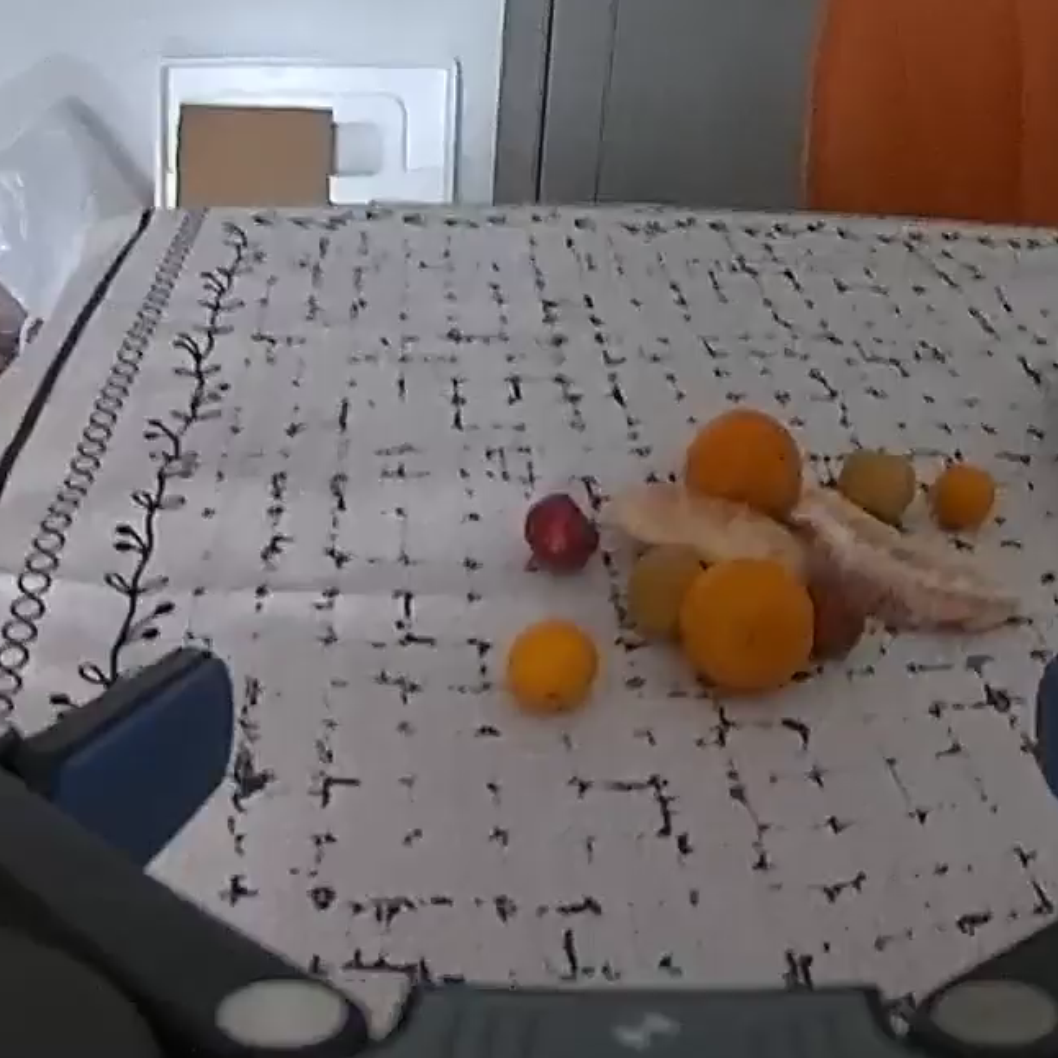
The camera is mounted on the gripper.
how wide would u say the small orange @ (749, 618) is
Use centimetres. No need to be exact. Approx. 4 centimetres
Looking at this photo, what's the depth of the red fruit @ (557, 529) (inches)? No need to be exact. Approx. 15 inches
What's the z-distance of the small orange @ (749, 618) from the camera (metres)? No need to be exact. Approx. 0.34 metres
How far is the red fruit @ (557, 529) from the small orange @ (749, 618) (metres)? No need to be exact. Approx. 0.08 metres
